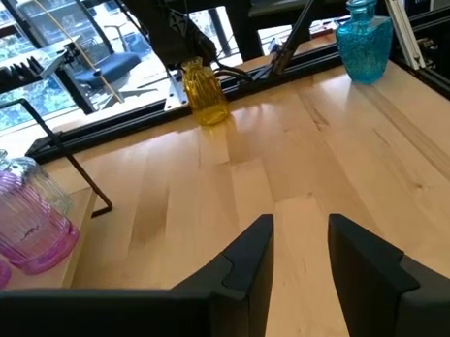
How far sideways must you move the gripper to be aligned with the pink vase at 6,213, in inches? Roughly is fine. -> left: 10 in
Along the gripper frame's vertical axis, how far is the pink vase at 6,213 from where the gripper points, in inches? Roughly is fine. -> down: 3 in
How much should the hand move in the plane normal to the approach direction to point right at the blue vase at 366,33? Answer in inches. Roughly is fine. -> right: 5 in and up: 4 in
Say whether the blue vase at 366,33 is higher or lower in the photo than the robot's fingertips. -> higher
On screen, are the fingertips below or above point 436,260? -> above
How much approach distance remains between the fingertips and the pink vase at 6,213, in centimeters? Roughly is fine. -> 16 cm
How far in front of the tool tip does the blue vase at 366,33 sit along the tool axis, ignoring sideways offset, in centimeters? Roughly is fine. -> 42 cm
